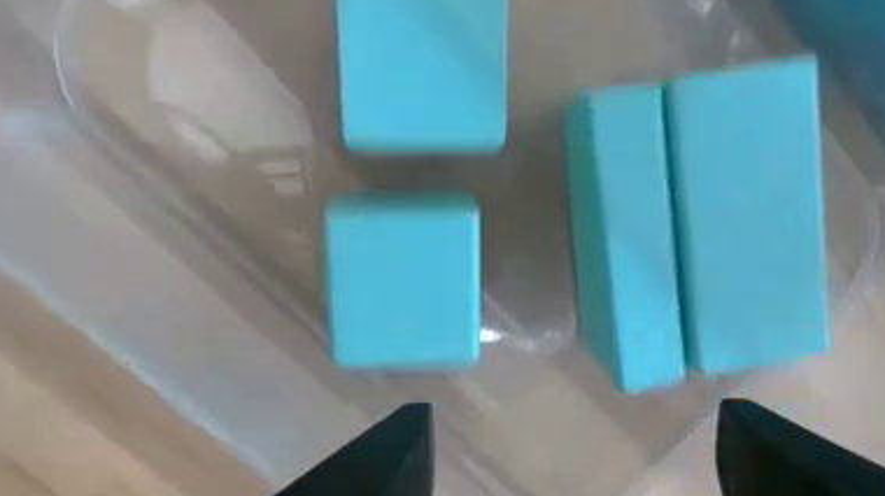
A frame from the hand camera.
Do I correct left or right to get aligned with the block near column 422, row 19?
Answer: Left
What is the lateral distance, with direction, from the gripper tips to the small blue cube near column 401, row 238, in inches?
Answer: Left 1.2 in
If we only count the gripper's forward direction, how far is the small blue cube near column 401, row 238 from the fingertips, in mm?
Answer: ~42 mm
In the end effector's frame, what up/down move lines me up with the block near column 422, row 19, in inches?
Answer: Up 2.2 in
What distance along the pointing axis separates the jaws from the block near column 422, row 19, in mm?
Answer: ~46 mm
